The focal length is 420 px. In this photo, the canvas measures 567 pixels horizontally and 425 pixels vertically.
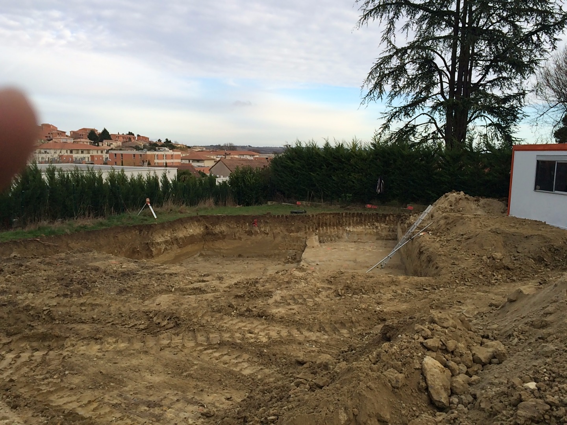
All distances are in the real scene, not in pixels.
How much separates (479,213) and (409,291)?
8.18 metres

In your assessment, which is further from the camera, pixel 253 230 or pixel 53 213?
pixel 253 230

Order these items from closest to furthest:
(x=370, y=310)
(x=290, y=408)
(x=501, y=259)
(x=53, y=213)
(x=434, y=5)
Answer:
(x=290, y=408) → (x=370, y=310) → (x=501, y=259) → (x=53, y=213) → (x=434, y=5)

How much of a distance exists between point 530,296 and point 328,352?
2.70m

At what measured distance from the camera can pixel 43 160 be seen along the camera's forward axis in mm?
2484

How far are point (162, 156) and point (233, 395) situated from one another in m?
62.4

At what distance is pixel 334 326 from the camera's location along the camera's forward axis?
6461mm

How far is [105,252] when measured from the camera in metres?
13.2

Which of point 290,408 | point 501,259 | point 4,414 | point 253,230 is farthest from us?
point 253,230

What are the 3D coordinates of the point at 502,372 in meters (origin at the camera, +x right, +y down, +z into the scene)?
(1.86, 1.36, 3.56)

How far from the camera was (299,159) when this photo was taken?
22266mm

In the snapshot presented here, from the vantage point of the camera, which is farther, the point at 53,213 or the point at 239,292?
the point at 53,213

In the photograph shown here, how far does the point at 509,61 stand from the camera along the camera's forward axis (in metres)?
19.5

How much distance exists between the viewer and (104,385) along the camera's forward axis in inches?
201

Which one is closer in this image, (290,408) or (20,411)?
(290,408)

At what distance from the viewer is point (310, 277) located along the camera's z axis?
859 centimetres

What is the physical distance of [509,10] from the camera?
19.0 meters

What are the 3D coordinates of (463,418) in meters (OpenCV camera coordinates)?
(1.33, 1.52, 3.10)

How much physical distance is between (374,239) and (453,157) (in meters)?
4.92

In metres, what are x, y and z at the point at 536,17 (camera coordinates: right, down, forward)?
(11.65, -8.99, 19.30)

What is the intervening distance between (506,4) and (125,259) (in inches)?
768

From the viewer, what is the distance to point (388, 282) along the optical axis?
27.0 feet

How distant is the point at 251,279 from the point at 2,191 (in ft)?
25.6
